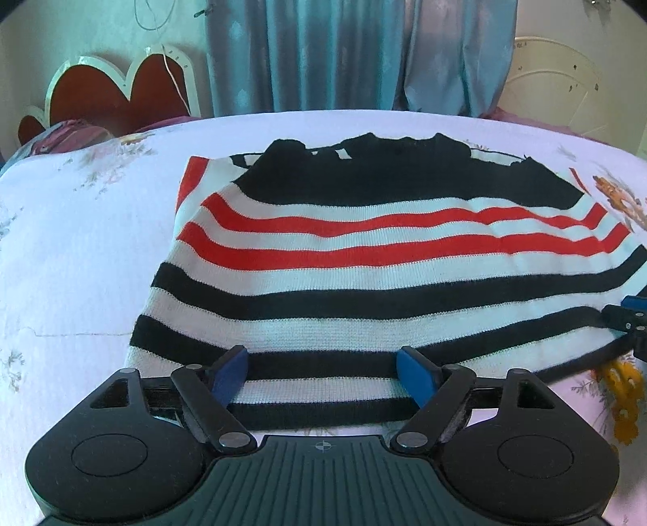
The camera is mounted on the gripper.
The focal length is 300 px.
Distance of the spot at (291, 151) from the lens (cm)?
The depth is 24.7 centimeters.
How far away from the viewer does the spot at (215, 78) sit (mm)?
Its depth is about 1084 millimeters.
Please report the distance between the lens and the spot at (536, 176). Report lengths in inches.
Depth: 10.3 inches.
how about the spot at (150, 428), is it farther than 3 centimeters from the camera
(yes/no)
yes
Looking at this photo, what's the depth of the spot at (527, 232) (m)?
The camera is 0.189 meters from the spot at (527, 232).
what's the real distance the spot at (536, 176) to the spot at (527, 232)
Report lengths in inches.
Looks like 5.3 inches.
